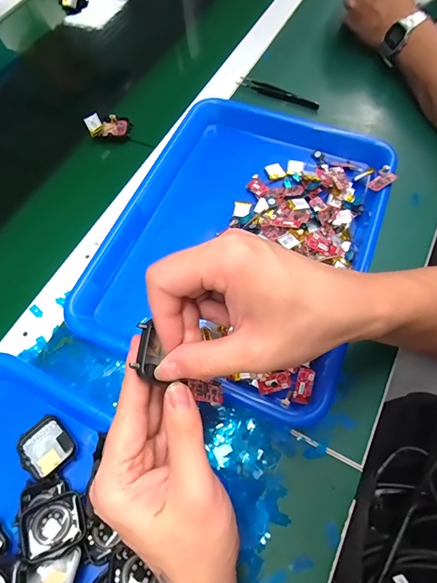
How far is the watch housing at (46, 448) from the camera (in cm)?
29.3
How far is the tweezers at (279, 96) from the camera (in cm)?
48.2
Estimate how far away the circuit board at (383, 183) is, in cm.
38.2
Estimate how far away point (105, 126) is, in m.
0.445
